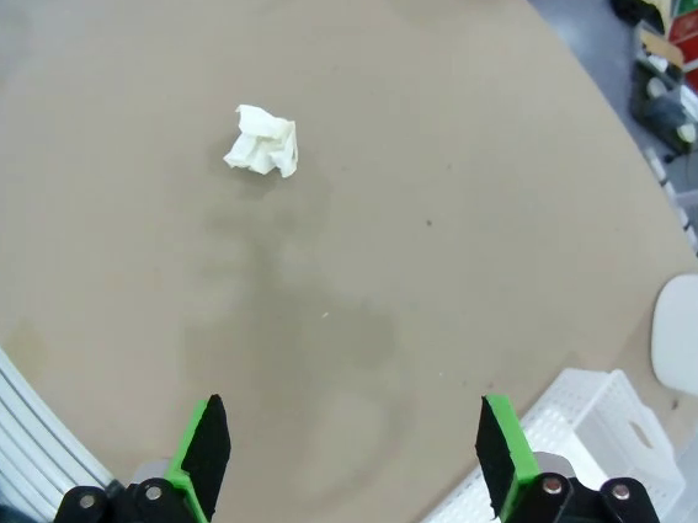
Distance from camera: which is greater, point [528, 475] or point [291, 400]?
point [291, 400]
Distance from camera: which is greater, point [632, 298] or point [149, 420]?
point [632, 298]
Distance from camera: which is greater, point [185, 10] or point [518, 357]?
point [518, 357]
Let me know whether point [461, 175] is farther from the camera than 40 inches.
nope
